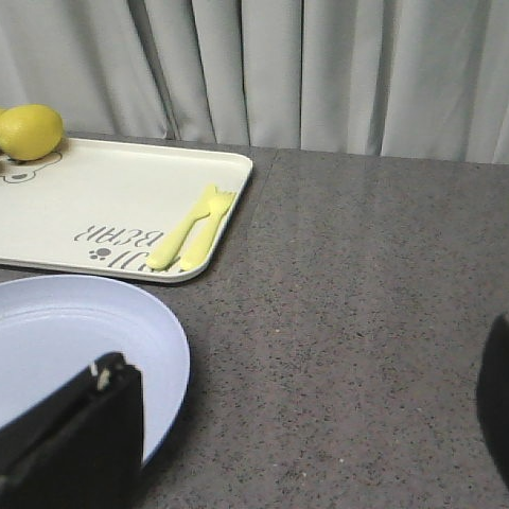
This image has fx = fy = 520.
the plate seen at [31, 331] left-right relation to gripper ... Left.
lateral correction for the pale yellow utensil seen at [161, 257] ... 13cm to the left.
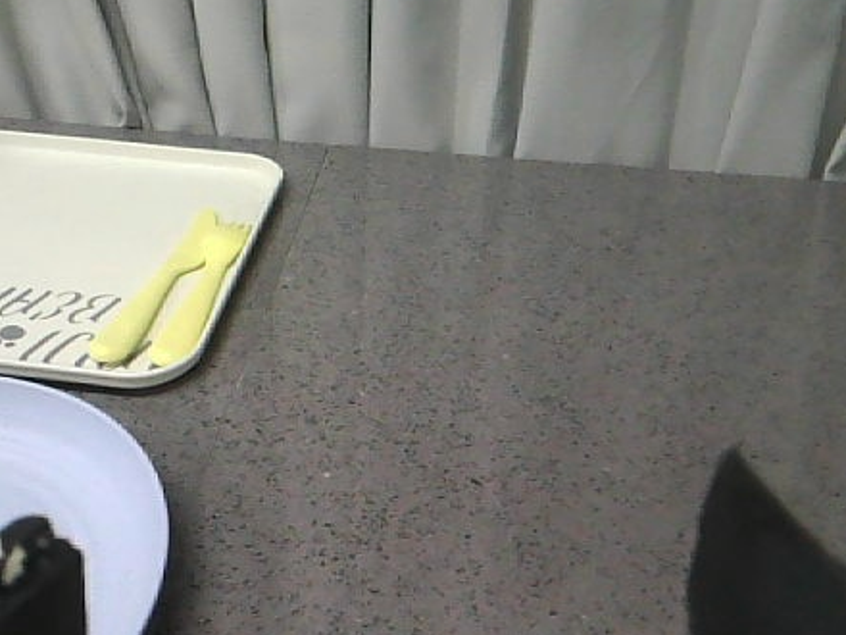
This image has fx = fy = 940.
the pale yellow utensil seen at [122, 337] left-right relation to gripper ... Left.
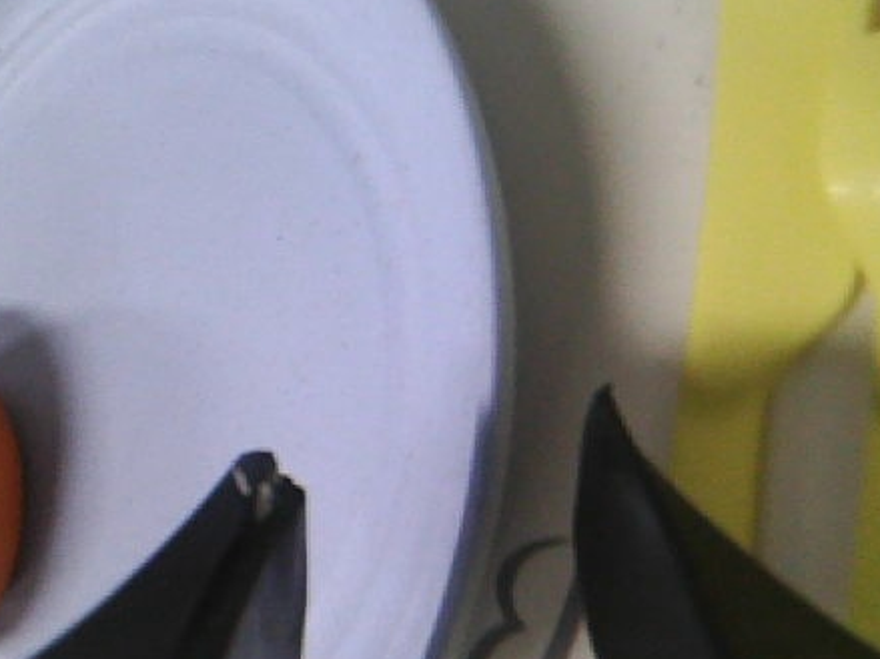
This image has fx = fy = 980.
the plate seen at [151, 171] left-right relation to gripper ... Left.
